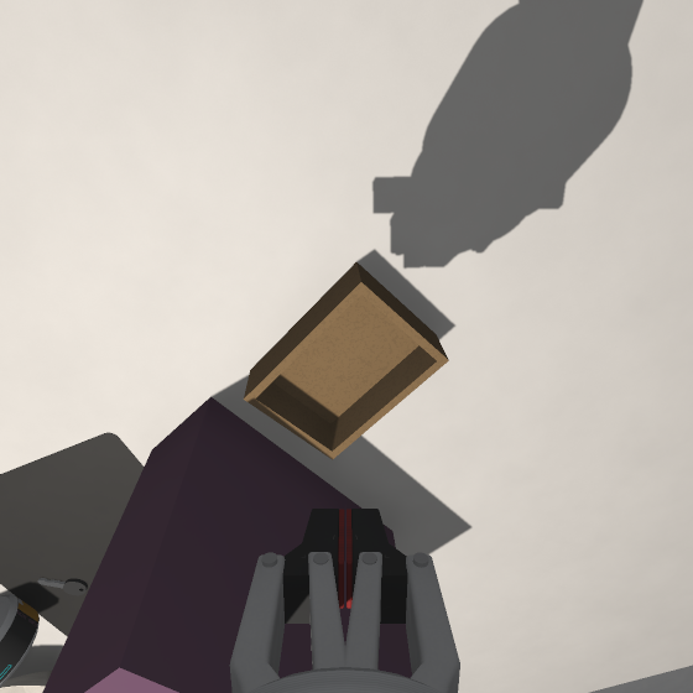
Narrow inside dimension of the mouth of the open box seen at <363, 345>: 7.1 cm
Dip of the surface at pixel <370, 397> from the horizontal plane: 89 degrees
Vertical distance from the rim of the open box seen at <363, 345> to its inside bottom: 3.2 cm
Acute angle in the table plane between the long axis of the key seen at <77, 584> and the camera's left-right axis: 23 degrees
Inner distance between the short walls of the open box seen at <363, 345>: 10.2 cm
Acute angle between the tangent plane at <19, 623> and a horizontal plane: 79 degrees
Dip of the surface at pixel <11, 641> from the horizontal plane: 79 degrees
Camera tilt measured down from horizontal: 61 degrees
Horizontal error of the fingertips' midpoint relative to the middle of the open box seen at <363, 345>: 3.4 cm
